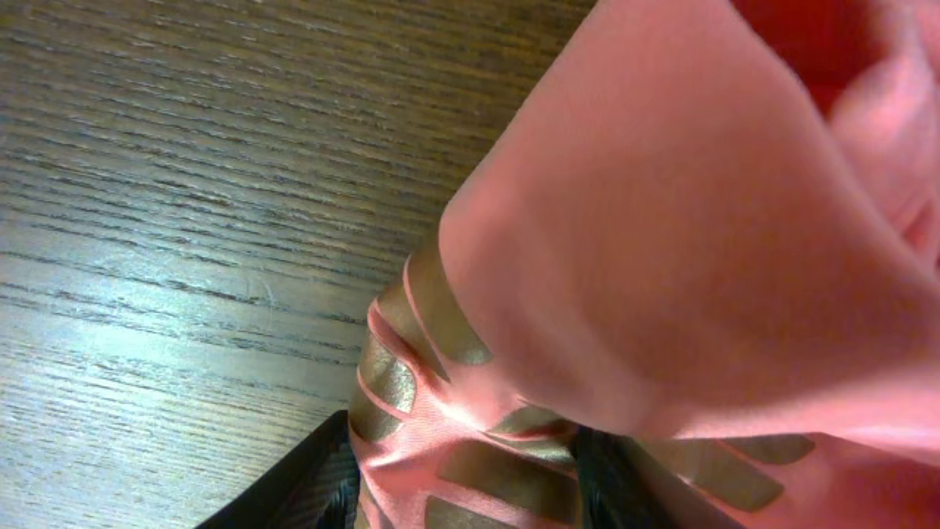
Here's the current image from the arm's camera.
Query: Need to align with the pink fabric seen at [608, 240]: what's my horizontal and vertical correction? Measure in mm. Roughly is fine.
Result: 22 millimetres right and 43 millimetres up should do it.
Query: From where this photo was taken, how far away is the pink fabric seen at [608, 240]? Measure in mm. Roughly is fine.
Result: Its depth is about 74 millimetres.
